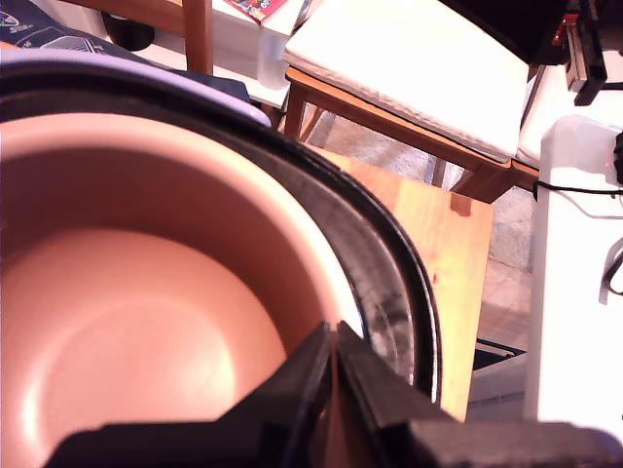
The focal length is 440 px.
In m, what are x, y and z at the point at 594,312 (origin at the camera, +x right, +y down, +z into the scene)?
(0.237, 0.068, 0.377)

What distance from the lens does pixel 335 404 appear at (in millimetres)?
118

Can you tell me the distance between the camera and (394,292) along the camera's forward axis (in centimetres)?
16.5

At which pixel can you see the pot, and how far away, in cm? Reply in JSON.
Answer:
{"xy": [147, 290], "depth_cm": 17.4}

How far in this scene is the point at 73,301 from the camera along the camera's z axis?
166mm

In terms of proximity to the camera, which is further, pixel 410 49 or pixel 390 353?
pixel 410 49

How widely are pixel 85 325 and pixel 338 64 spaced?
0.515 metres

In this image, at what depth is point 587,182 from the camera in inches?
17.25

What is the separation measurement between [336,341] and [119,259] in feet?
0.324

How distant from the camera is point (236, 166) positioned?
0.475 ft

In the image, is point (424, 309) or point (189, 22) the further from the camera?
point (189, 22)

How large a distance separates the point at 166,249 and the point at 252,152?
0.169 ft

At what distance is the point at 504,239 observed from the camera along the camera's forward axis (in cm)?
143.9

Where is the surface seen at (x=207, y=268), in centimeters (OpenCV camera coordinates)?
(-4.3, 1.5, 17.7)

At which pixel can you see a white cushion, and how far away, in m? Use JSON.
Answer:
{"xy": [409, 73], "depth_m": 0.612}

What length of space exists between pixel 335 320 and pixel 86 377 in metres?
0.097

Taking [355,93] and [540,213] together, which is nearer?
[540,213]

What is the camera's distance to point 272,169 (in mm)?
178

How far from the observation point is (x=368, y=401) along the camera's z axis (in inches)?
3.37
